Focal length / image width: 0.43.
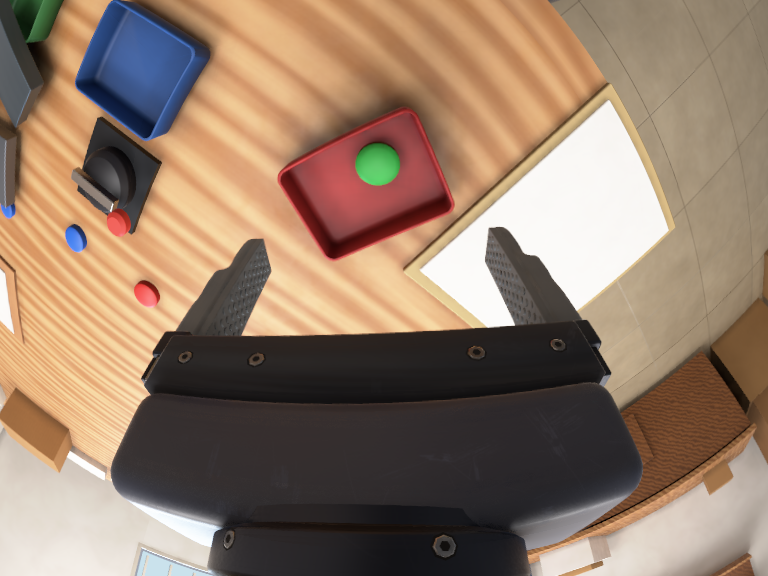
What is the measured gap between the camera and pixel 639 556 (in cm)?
152.8

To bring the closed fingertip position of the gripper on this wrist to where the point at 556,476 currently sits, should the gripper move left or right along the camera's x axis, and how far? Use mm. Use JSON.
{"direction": "right", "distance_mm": 33}

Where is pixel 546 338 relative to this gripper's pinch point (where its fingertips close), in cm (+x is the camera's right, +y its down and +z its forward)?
(4.3, 3.2, -8.9)

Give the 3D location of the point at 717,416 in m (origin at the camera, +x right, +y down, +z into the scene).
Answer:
(2.132, 0.821, 1.239)

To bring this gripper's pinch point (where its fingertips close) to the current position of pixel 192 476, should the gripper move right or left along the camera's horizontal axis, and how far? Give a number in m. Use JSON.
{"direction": "left", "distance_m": 0.031}

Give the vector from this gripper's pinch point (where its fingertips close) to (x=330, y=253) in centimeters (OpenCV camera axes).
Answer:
(-4.7, -1.4, 15.4)

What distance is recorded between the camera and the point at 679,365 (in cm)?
170.5

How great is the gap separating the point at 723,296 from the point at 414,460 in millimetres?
2545

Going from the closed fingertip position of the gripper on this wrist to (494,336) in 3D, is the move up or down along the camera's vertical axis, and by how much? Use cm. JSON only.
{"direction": "down", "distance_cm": 3.1}

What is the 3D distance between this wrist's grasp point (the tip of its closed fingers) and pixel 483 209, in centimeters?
18.9

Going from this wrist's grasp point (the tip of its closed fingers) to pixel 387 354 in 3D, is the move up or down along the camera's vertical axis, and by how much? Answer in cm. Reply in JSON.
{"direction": "down", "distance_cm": 3.4}

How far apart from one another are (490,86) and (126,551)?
110.23 inches

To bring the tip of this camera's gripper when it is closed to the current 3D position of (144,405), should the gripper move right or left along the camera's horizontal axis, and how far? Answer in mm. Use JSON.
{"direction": "left", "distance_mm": 51}

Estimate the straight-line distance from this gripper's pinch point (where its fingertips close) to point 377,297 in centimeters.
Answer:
22.0

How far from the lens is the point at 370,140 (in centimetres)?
27.7

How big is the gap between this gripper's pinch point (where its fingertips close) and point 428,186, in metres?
0.166

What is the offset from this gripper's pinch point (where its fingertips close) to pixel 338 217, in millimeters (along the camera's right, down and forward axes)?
(-41, -50, 158)

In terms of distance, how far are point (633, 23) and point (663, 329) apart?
1628 mm

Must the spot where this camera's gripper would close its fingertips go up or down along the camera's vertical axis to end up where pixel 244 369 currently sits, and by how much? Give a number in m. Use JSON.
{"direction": "down", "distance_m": 0.038}

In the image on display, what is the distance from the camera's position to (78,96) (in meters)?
0.216
